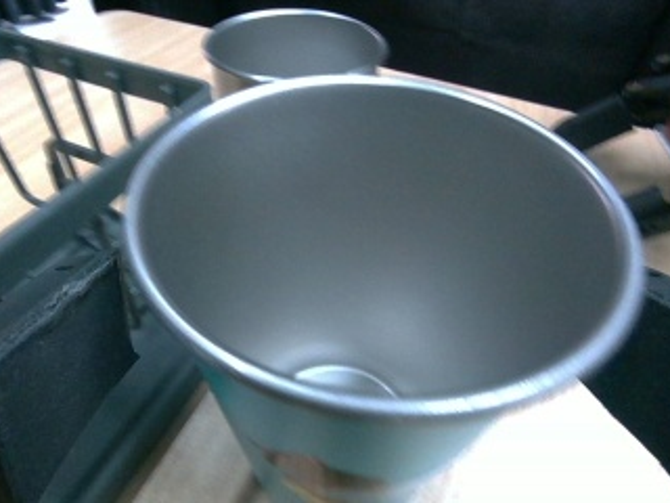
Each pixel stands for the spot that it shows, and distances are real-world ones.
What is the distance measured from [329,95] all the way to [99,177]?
0.184ft

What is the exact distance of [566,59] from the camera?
971mm

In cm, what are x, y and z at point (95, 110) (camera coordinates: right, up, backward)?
(-16.8, 9.9, -30.5)

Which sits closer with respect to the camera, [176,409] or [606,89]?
[176,409]

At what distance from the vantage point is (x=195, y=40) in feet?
1.294

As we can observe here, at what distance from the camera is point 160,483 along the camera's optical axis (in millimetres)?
147

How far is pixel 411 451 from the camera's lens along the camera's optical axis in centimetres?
6.8

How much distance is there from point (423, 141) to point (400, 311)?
0.180 ft

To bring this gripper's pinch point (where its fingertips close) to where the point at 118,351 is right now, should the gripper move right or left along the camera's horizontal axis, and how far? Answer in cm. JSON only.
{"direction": "left", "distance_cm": 4.1}

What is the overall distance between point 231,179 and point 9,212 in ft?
0.633

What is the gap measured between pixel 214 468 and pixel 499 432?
10.2 centimetres

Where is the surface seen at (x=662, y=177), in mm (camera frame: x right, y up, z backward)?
(194, 44, -283)

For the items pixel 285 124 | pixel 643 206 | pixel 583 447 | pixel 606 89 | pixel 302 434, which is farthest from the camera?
pixel 606 89

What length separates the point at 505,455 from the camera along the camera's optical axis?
163 millimetres

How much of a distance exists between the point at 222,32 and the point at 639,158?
262 mm

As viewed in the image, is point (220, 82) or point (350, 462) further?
point (220, 82)

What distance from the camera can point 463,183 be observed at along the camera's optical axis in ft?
0.381

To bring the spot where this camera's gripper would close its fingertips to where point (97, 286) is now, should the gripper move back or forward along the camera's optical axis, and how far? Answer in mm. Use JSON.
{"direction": "back", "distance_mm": 41}

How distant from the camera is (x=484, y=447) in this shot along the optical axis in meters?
0.164

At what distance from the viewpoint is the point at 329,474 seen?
0.263 ft

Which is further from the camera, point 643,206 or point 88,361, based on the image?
point 643,206

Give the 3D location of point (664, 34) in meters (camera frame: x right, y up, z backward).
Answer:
(0.629, 0.416, -0.912)

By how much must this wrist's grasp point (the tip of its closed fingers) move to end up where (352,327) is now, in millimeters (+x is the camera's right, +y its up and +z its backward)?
(4, -19, -42)

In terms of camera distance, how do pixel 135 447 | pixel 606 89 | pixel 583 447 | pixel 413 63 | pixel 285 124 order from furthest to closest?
pixel 413 63 → pixel 606 89 → pixel 583 447 → pixel 135 447 → pixel 285 124

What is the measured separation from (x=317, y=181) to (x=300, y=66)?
0.452 ft

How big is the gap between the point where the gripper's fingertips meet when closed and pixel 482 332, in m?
0.039

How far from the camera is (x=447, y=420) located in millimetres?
53
